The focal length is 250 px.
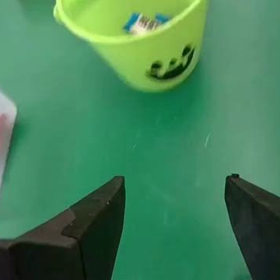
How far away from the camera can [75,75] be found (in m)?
0.35

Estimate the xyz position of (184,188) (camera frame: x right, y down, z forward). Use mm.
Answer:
(48, 52, 268)

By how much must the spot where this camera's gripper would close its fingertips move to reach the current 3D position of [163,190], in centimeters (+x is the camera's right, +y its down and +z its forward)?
(0.9, 3.6, 16.5)

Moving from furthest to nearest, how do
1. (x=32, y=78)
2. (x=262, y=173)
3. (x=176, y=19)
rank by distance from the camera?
(x=32, y=78) → (x=262, y=173) → (x=176, y=19)

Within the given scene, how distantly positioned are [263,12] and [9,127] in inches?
14.16

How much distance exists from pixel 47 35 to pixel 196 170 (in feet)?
0.99

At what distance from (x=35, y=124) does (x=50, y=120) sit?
0.02 meters

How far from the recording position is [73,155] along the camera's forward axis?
0.32m

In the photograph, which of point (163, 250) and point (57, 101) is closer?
point (163, 250)

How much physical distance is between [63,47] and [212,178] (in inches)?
10.99

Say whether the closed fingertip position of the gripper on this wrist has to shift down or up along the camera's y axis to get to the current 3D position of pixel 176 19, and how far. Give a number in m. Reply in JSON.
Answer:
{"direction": "up", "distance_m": 0.114}

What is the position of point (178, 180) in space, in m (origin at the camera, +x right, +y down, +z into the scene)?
(0.042, 0.045, 0.272)

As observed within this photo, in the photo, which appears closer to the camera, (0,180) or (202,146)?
(202,146)

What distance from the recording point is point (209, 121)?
0.28 m

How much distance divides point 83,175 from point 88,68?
0.485 feet

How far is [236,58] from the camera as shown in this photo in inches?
11.72

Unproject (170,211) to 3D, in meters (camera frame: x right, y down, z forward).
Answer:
(0.033, 0.076, 0.265)

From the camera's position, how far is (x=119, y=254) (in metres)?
0.27

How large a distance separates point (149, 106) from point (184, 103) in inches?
1.67

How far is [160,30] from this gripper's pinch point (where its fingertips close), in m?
0.14

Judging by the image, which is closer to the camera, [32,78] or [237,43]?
[237,43]

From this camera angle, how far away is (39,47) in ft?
1.26

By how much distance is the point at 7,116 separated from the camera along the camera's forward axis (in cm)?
33.7

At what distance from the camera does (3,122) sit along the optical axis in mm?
331

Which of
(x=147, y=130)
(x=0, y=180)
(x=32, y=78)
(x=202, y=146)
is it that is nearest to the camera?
(x=202, y=146)

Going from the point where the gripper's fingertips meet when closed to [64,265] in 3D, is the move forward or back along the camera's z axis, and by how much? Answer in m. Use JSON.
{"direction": "back", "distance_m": 0.056}

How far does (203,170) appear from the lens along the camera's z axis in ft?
0.88
